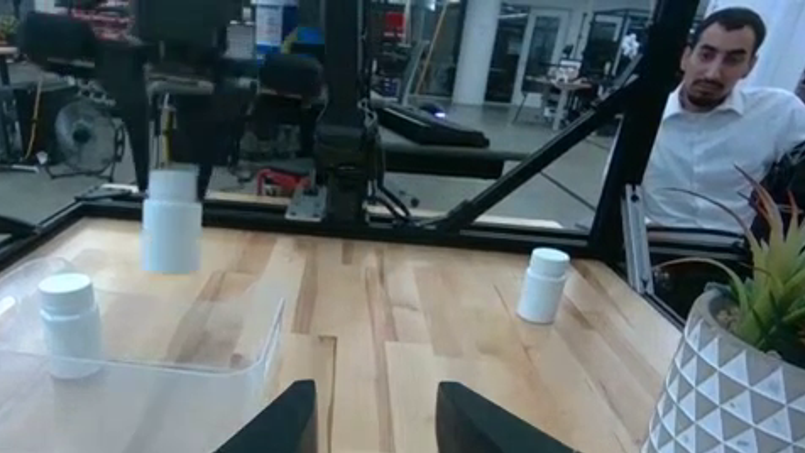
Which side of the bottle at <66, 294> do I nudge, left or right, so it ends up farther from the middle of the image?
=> right
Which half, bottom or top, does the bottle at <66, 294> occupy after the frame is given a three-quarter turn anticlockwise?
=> top
